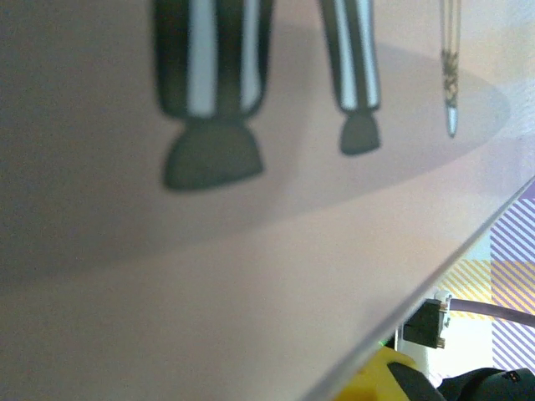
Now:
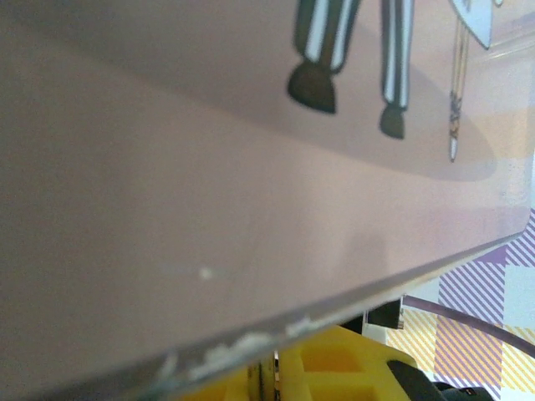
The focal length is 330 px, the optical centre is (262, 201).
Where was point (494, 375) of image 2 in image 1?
out of view
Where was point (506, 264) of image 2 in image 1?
out of view
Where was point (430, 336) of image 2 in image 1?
[485, 276]
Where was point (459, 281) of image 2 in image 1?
[513, 214]
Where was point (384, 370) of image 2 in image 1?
on the gripper
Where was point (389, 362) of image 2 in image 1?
on the gripper
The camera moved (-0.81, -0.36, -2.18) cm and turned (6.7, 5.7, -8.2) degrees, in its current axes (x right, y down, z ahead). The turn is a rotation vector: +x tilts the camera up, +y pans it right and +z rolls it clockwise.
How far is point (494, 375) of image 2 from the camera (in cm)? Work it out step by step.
In image 1: out of view, so can't triangulate
Depth ≈ 47.4 cm
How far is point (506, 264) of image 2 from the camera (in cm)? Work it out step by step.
In image 1: out of view, so can't triangulate
Depth ≈ 49.0 cm
